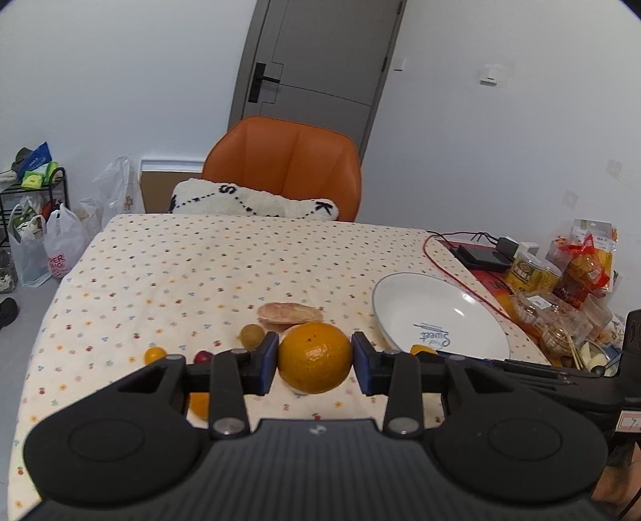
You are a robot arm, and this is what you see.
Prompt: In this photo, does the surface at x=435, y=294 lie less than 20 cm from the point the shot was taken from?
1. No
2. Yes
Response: 1

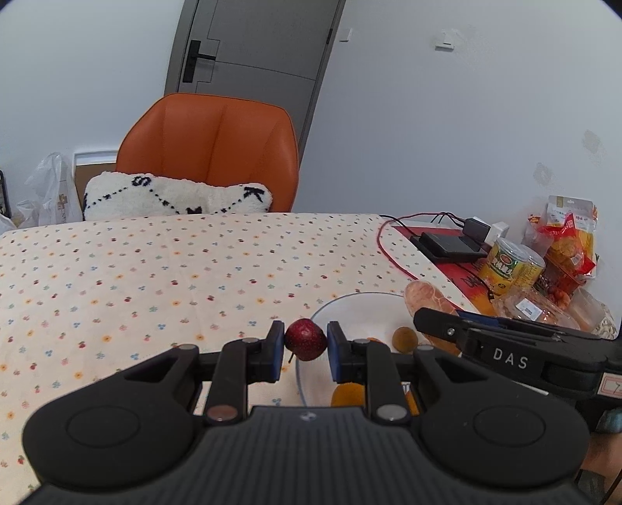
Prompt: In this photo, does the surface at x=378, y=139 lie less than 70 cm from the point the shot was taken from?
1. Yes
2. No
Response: 2

